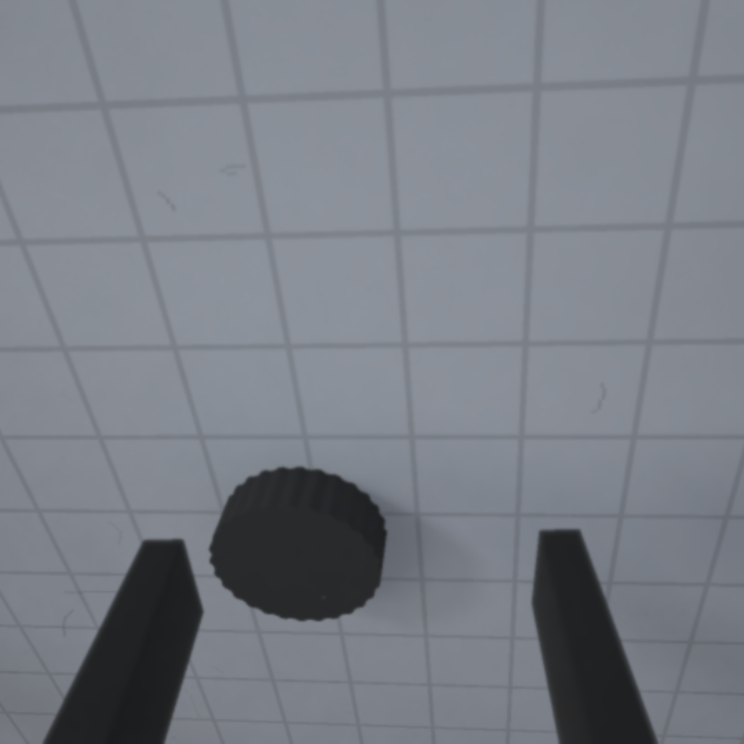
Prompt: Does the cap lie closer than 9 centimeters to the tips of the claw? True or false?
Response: True.

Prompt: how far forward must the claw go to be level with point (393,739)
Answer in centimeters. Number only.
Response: 5

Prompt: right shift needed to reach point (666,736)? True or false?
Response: True.

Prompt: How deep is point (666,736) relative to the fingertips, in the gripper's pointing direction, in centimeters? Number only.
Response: 5

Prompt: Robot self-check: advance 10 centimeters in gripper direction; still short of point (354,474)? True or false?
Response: False.

